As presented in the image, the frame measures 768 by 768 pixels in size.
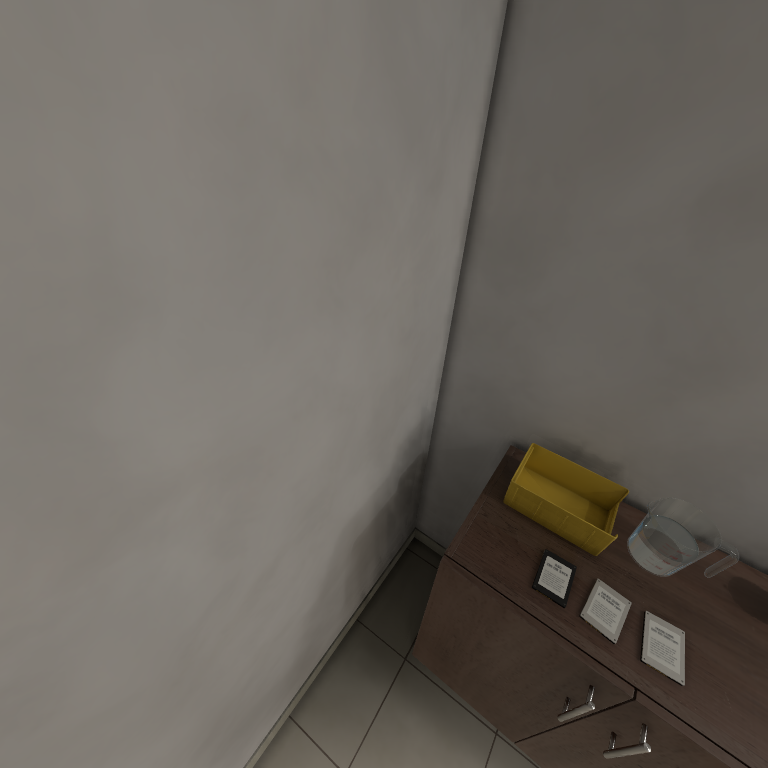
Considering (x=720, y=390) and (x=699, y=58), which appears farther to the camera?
(x=720, y=390)

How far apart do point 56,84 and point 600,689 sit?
1106 millimetres

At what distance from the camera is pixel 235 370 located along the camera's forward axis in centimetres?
45.1

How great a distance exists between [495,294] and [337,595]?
1.04m

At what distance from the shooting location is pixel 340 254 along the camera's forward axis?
0.52 meters

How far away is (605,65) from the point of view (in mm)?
563

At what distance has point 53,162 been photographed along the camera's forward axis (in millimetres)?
247

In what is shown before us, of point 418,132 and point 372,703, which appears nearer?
point 418,132

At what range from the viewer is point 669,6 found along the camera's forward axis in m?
0.50

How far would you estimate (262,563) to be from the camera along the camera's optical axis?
2.309ft

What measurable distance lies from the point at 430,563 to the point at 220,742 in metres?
1.01

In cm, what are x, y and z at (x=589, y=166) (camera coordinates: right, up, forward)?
(36.0, 38.1, 63.8)

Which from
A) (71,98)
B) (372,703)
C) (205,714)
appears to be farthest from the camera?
(372,703)

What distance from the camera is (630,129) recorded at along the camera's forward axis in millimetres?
583

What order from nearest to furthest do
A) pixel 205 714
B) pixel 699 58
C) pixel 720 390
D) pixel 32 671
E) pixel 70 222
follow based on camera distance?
pixel 70 222
pixel 32 671
pixel 699 58
pixel 720 390
pixel 205 714

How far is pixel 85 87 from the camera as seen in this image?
245mm

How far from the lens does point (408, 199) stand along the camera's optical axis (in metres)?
0.60

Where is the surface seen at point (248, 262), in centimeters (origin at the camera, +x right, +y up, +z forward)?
(-15.0, 13.4, 40.2)

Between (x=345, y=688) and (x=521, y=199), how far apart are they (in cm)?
167.0

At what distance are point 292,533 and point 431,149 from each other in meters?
0.76

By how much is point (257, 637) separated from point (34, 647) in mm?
535

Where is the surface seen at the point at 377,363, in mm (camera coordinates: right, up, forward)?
(-13, 42, 745)

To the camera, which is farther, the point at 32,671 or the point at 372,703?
the point at 372,703
